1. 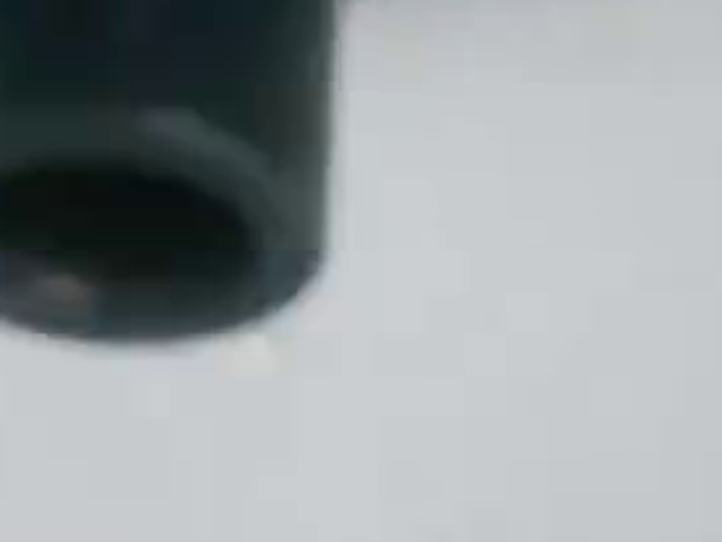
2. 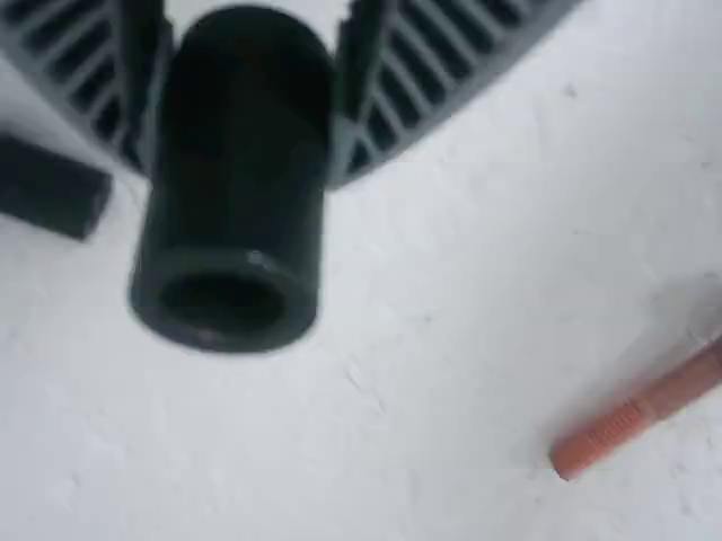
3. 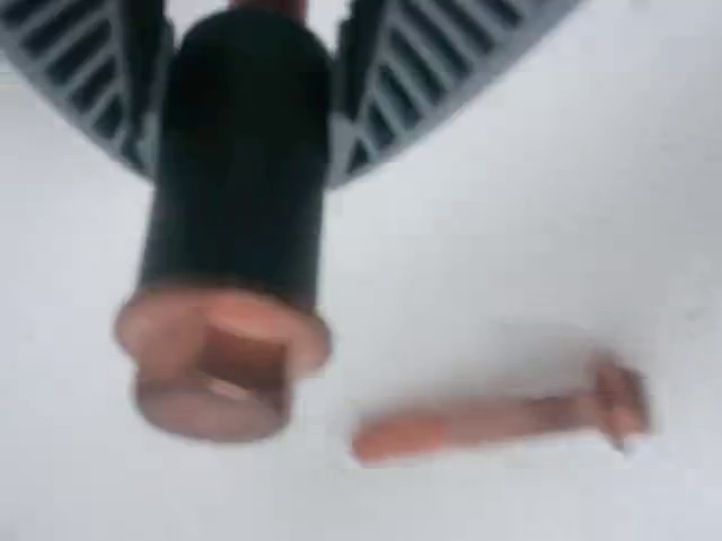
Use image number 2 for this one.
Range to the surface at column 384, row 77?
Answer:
10.0 centimeters
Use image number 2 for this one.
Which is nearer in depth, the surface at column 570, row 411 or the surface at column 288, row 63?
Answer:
the surface at column 288, row 63
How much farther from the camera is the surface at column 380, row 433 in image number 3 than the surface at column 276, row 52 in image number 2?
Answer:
10.2 centimeters
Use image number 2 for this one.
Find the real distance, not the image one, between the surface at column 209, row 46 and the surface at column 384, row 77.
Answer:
4.3 centimeters
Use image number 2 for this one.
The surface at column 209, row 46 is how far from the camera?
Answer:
11.5 centimeters
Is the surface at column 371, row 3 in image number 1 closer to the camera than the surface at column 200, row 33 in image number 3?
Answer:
no
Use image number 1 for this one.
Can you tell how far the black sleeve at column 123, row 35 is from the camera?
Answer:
9.7 centimeters
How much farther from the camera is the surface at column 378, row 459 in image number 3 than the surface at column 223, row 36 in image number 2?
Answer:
9.6 centimeters
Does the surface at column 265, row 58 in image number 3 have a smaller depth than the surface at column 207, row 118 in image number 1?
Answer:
no
